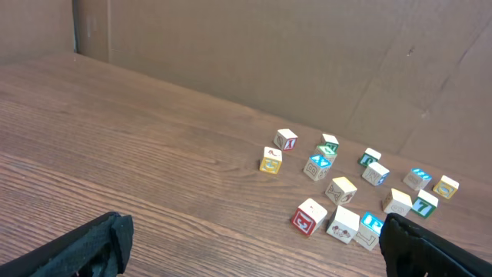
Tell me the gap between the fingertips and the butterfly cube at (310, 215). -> 23.4 centimetres
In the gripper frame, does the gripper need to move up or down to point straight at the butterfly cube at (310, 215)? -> down
